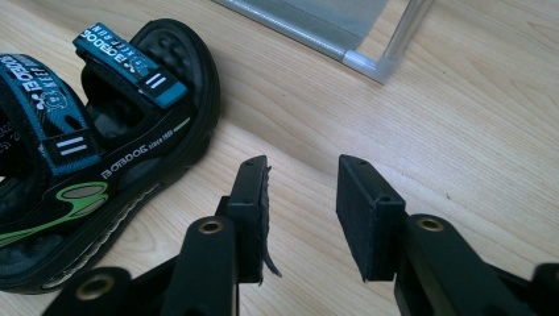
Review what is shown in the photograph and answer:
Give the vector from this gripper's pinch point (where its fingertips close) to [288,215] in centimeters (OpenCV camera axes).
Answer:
(-0.3, 3.1, 7.5)

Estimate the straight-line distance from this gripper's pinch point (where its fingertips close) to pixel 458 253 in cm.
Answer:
6.2

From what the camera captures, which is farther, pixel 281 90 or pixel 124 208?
pixel 281 90

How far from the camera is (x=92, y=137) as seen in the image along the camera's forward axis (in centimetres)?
13.3

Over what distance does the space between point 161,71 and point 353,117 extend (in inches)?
5.09

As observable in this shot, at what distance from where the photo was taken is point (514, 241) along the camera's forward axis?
0.18 meters

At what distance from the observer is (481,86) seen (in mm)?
208

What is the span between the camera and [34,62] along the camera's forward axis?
132 mm

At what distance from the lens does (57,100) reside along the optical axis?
0.411ft

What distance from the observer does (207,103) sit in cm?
18.4

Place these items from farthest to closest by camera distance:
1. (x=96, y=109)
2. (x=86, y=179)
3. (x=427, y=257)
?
(x=96, y=109) → (x=86, y=179) → (x=427, y=257)

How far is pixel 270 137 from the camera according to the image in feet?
0.67

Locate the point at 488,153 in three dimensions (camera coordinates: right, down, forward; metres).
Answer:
(0.143, -0.003, 0.194)

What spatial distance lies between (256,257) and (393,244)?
0.04 metres

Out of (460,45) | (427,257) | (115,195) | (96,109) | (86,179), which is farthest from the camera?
(460,45)

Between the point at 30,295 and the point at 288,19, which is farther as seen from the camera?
the point at 288,19

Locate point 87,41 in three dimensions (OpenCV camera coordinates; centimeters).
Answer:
(-10.5, -6.4, 15.5)

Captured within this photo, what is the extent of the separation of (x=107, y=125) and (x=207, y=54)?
0.08 m

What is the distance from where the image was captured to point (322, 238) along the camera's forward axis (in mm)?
182

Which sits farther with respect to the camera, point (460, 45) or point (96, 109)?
point (460, 45)

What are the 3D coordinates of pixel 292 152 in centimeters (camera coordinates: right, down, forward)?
(0.9, -0.4, 20.0)

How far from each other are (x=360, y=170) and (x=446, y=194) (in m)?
0.13

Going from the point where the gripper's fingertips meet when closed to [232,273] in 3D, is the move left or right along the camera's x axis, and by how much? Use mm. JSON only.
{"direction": "left", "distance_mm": 18}

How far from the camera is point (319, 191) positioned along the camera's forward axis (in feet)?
0.63

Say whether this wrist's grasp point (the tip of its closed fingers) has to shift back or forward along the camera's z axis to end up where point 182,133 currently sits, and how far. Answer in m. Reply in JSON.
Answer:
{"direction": "forward", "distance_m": 0.062}

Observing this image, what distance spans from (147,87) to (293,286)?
143 millimetres

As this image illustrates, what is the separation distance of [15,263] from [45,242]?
0.02 meters
